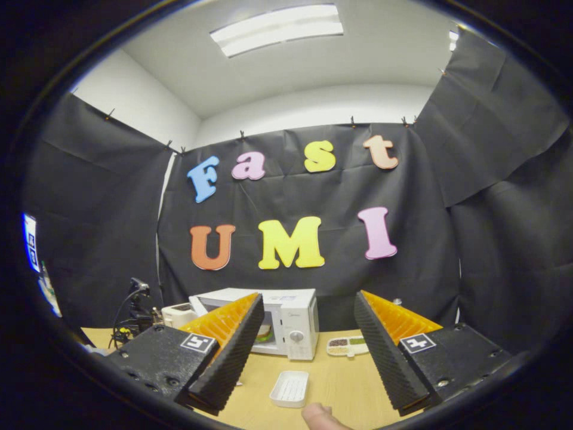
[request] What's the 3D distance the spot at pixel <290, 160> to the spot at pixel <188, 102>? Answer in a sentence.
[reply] They're about 199.0 centimetres apart.
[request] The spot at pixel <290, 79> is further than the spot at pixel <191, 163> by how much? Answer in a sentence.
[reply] My estimate is 58.5 centimetres.
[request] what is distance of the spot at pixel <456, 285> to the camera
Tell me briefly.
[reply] Roughly 60.2 centimetres from the viewpoint.
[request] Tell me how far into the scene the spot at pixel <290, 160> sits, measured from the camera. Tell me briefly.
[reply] Maybe 115.6 centimetres.
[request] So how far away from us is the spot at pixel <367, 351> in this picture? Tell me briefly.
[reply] Estimated at 44.6 centimetres.
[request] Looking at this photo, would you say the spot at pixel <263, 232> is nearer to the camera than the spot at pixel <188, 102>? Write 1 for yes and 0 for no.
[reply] 1
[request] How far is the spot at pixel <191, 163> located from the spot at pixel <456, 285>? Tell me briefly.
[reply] Close to 179.1 centimetres.
